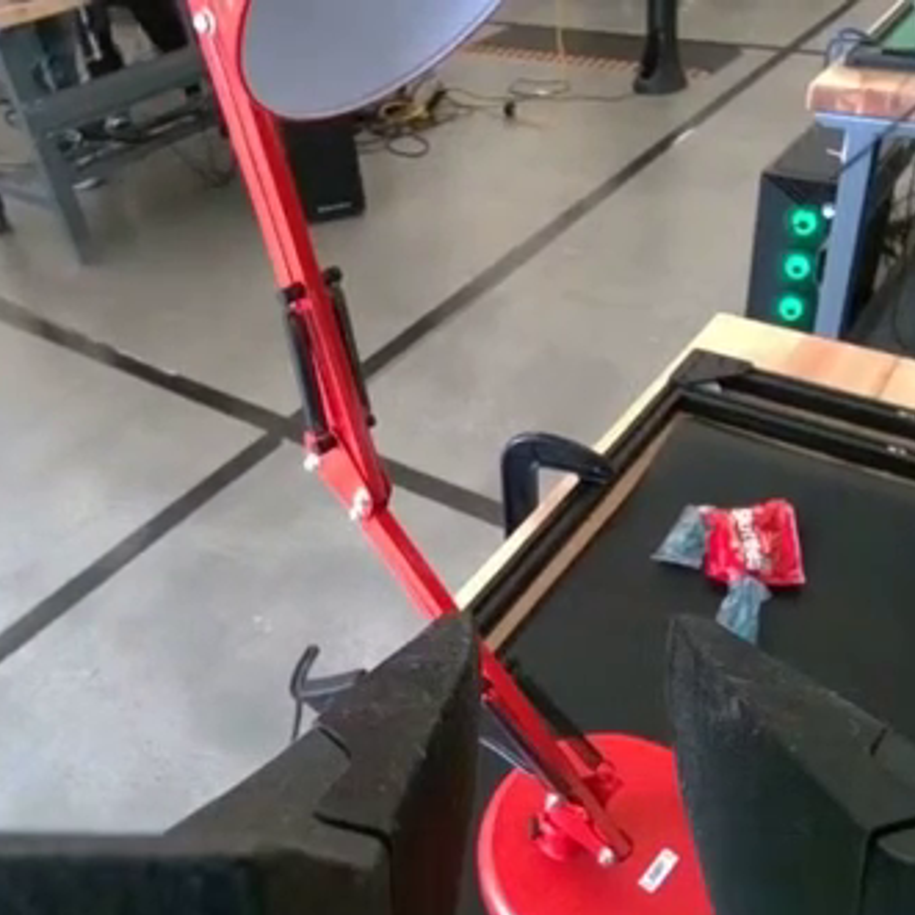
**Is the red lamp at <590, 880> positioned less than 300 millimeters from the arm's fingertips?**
no

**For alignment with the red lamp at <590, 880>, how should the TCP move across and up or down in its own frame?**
right: 37 millimeters, down: 299 millimeters

